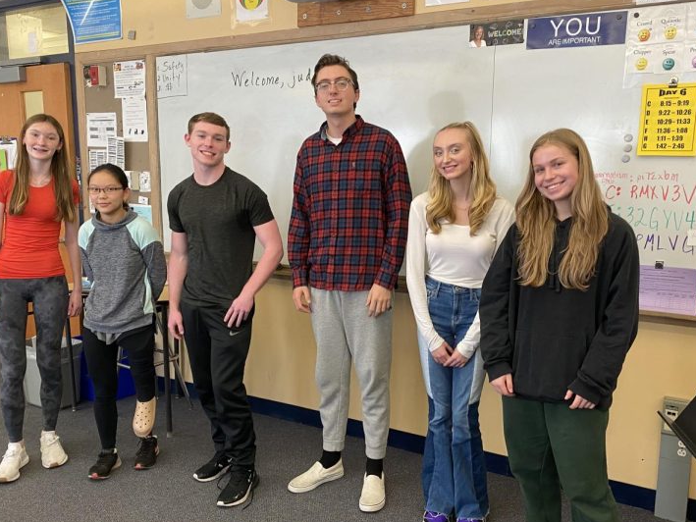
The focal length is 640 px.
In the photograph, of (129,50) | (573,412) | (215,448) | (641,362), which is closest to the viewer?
(573,412)

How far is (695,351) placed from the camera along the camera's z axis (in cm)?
231

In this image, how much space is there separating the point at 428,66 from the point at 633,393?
5.13ft

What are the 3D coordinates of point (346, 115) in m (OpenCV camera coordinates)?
(-0.01, -0.54, 2.39)

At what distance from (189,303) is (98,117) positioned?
1.89 metres

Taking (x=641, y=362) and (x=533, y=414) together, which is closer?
(x=533, y=414)

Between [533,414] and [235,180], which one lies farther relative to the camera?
[235,180]

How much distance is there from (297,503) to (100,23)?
2.92 meters

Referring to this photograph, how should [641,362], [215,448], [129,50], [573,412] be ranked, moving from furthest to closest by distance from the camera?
1. [129,50]
2. [215,448]
3. [641,362]
4. [573,412]

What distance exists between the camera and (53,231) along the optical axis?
2.73m

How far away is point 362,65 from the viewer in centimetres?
288

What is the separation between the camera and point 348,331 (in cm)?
249

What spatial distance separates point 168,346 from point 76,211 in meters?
0.78

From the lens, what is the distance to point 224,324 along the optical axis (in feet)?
7.97

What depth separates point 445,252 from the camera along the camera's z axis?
2156 mm

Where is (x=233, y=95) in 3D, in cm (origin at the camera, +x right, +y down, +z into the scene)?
(-58, -83, 327)

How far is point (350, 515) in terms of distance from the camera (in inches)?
94.1

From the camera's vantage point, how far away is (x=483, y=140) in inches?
104

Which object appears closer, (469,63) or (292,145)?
(469,63)

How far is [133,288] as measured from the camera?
2595 mm

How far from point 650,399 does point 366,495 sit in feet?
3.78

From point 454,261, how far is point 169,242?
2.07m

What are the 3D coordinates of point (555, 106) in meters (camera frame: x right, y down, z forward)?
(0.79, -0.59, 2.46)
